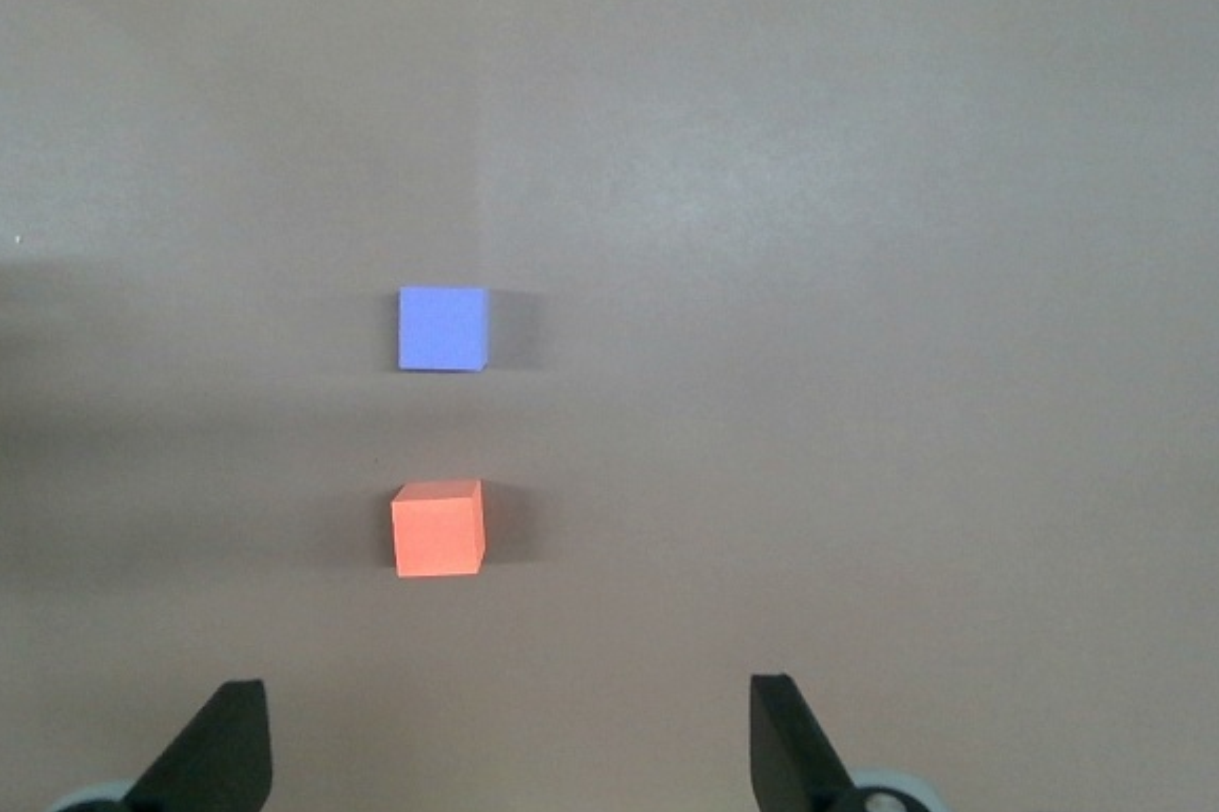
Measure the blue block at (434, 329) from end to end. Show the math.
True size ≈ 6.5 cm
Endpoints: (399, 329), (488, 329)
Apparent size = 488 - 399 = 89 px
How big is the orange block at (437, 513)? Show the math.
True size ≈ 7.3 cm
Endpoints: (436, 481), (440, 574)
Apparent size = √((440 - 436)² + (574 - 481)²) = 93 px
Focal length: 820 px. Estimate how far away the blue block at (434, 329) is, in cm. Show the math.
Depth = focal length × true size / apparent size = 820 × 6.5 / 89 = 59.9 cm
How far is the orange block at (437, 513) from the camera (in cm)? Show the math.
Depth = focal length × true size / apparent size = 820 × 7.3 / 93 = 64.4 cm
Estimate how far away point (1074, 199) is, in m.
0.64
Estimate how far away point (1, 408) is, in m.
0.67
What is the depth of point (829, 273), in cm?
65.2
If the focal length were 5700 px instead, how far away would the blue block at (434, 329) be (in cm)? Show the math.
Depth = focal length × true size / apparent size = 5700 × 6.5 / 89 = 416.3 cm
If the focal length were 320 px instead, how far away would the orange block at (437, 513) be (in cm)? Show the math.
Depth = focal length × true size / apparent size = 320 × 7.3 / 93 = 25.1 cm
